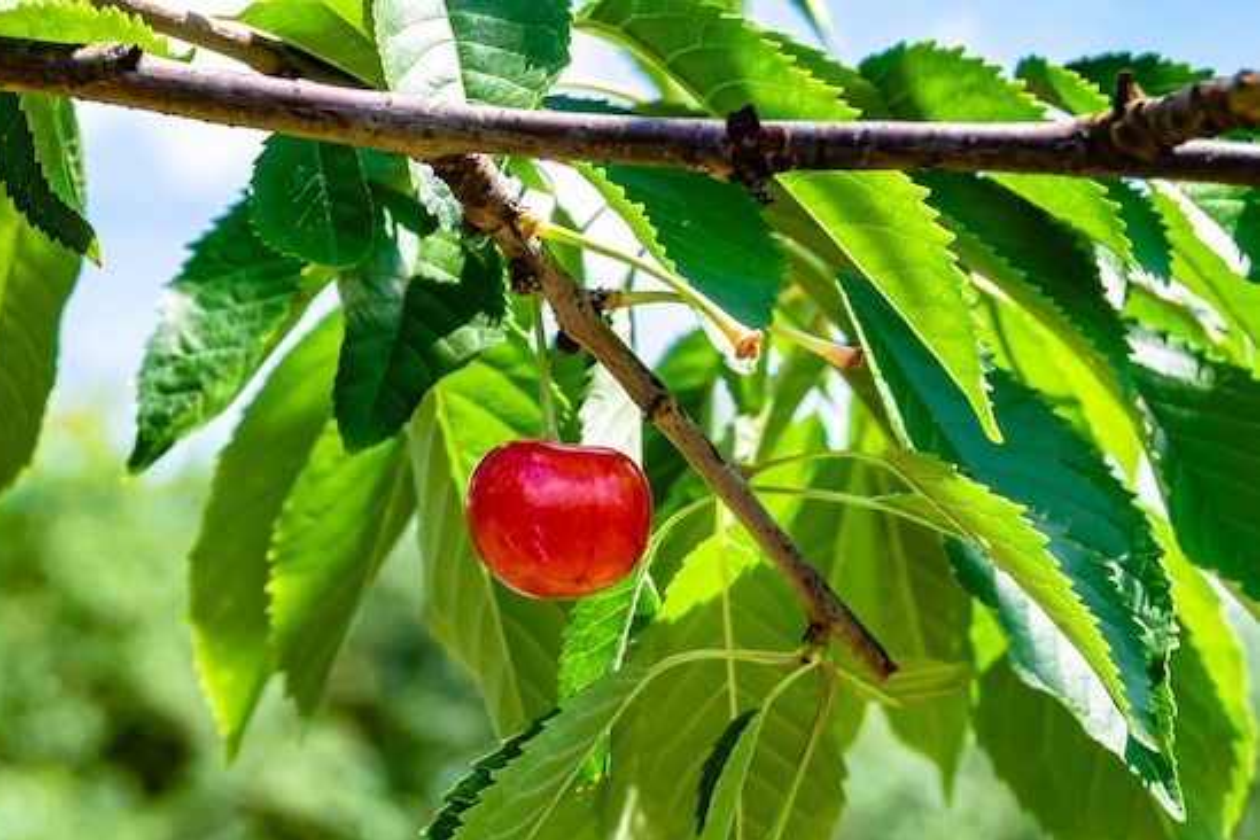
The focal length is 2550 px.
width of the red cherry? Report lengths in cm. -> Something like 2.1 cm.
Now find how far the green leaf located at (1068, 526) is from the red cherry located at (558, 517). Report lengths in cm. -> That's roughly 6.2 cm.
